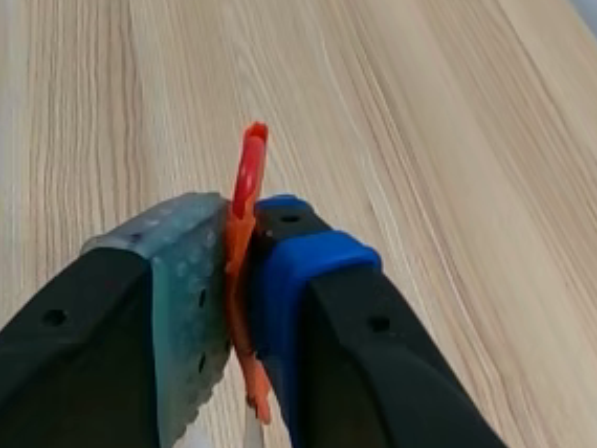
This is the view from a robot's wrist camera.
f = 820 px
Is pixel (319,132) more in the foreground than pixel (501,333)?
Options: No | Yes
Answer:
No
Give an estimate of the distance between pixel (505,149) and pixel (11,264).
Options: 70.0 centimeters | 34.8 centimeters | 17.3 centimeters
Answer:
34.8 centimeters
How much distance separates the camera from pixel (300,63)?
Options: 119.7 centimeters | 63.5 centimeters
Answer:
63.5 centimeters
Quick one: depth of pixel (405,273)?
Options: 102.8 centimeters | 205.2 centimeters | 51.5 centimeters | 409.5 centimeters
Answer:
51.5 centimeters
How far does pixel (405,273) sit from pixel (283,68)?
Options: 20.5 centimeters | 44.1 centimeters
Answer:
20.5 centimeters
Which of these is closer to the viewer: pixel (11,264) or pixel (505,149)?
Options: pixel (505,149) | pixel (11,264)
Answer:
pixel (11,264)
